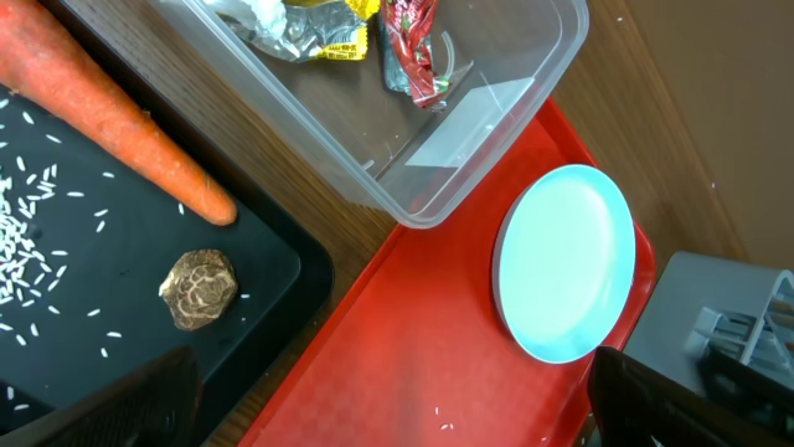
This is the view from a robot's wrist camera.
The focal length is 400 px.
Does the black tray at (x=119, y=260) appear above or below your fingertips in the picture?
The black tray at (x=119, y=260) appears above the fingertips in the picture.

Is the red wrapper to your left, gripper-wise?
No.

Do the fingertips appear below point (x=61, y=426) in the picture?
No.

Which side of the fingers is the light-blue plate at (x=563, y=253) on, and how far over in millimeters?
Close to 162 mm to the right.

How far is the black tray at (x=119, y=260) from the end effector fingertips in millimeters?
I estimate 202 mm.

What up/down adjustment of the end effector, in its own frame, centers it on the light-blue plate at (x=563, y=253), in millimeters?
Move 126 mm down.

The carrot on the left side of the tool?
Yes.

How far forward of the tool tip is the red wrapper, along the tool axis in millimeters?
The red wrapper is 248 mm ahead.

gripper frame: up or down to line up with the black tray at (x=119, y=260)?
It's down in the gripper's frame.

